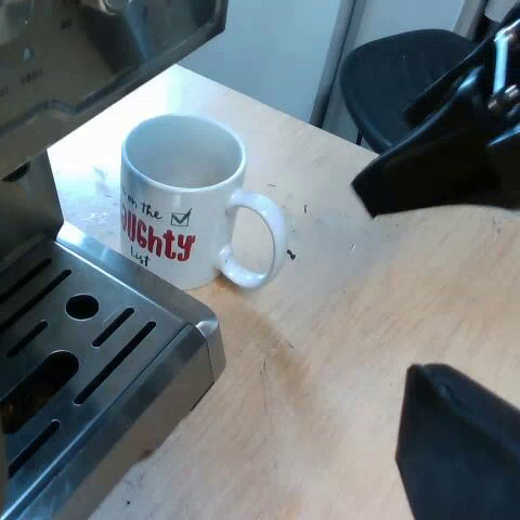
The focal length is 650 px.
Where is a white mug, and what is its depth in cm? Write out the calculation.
Pixel: (173, 217)
Edge pixels: (203, 117), (203, 283)
Apparent size = 283 - 117 = 166 px
True size ≈ 11.3 cm
Distance = focal length × true size / apparent size = 650 × 11.3 / 166 = 44.2 cm
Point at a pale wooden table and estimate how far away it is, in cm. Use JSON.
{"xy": [336, 358], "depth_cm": 43.4}
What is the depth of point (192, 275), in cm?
45.1
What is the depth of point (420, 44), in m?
1.12
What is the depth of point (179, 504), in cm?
35.7
